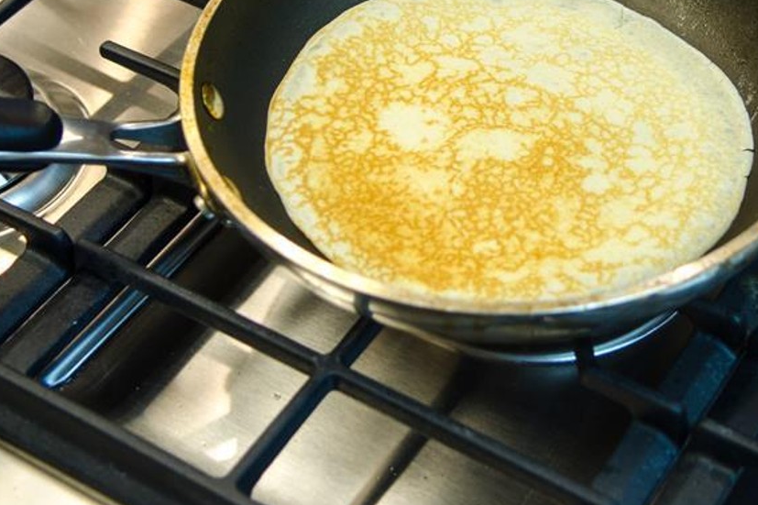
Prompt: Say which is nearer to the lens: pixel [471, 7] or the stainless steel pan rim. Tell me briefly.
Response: Going with the stainless steel pan rim.

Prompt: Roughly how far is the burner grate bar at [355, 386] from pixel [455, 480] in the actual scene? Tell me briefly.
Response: I get 5.8 cm.

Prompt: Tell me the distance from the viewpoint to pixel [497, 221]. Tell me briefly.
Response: The depth is 92.5 cm.

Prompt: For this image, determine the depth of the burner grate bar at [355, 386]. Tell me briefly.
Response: 87.3 cm.

